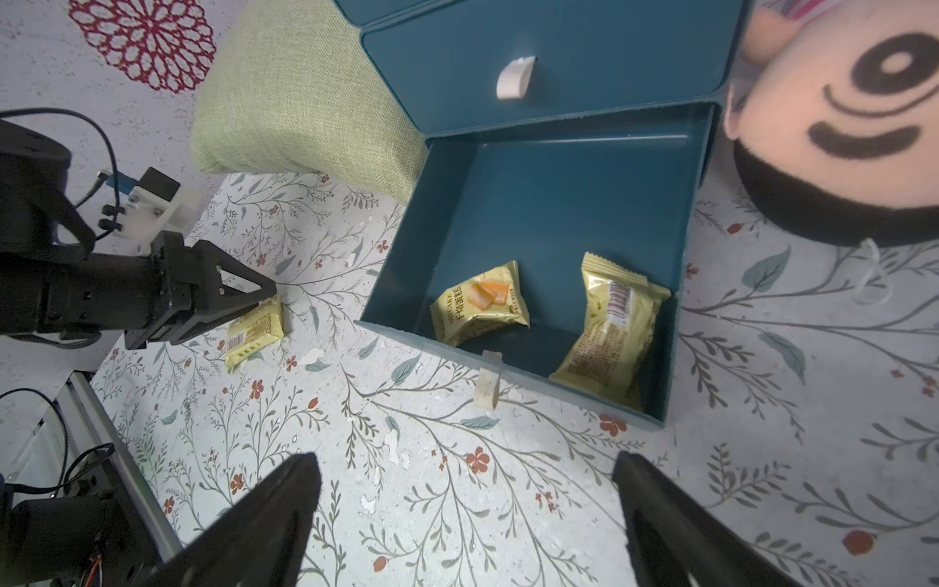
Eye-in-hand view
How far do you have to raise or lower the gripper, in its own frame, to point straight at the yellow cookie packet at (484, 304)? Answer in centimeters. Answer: down 2.5 centimeters
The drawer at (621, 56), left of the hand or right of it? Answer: right
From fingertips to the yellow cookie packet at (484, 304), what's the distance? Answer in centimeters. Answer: 14.1 centimeters
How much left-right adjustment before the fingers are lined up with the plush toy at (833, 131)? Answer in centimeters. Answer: right 15.5 centimeters
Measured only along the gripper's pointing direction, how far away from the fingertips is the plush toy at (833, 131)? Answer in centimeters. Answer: 9.1 centimeters
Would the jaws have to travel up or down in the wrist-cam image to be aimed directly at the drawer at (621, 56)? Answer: up
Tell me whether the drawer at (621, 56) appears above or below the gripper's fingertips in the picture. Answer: above
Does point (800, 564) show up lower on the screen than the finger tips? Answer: yes
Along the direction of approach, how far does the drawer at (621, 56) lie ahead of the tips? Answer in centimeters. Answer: 12.8 centimeters
